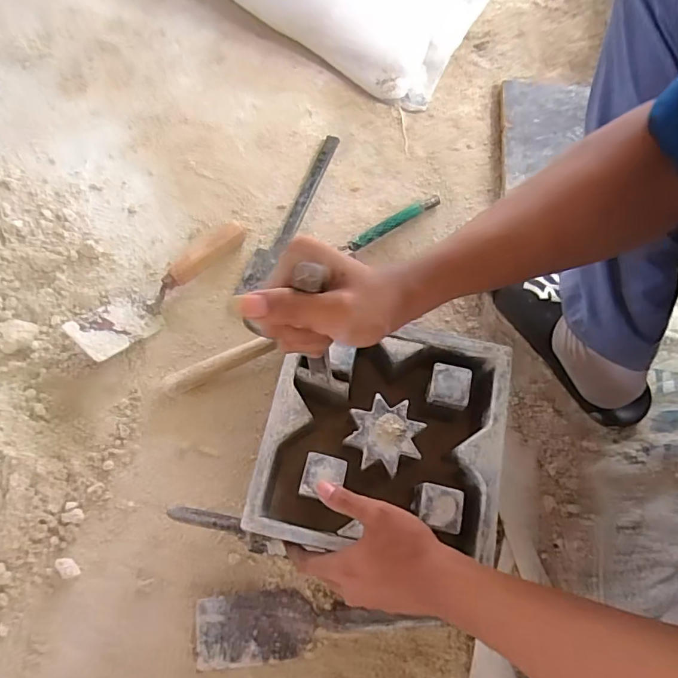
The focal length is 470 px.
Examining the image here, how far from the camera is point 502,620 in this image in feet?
0.975

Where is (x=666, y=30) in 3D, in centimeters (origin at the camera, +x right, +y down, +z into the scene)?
(28.1, -26.5, 39.9)

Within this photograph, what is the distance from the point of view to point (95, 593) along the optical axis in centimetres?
52.1

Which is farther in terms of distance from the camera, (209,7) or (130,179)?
(209,7)

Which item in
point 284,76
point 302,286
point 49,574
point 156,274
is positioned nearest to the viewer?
point 302,286

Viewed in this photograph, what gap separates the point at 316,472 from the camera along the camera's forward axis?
1.442 feet

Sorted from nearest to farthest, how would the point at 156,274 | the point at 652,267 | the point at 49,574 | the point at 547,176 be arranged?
the point at 547,176
the point at 652,267
the point at 49,574
the point at 156,274

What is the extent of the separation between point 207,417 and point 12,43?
821 millimetres

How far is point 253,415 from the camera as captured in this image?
0.593 metres

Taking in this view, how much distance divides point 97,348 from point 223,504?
9.63 inches

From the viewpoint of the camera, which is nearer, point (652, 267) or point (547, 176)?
point (547, 176)

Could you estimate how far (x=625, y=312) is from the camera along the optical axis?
1.661 feet

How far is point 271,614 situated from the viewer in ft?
1.681

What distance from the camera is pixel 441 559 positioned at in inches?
14.41

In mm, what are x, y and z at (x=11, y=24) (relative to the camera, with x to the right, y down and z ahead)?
(-611, -586, 868)

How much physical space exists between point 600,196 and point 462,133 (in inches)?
19.71

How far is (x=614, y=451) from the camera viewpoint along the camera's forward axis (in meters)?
0.578

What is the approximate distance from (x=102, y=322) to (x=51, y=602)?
0.327m

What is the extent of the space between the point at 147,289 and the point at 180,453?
240 mm

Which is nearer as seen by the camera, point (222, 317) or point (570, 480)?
point (570, 480)

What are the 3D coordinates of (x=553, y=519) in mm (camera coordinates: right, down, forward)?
(253, 213, 549)

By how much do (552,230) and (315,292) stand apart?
18.5 centimetres

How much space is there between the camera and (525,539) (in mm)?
538
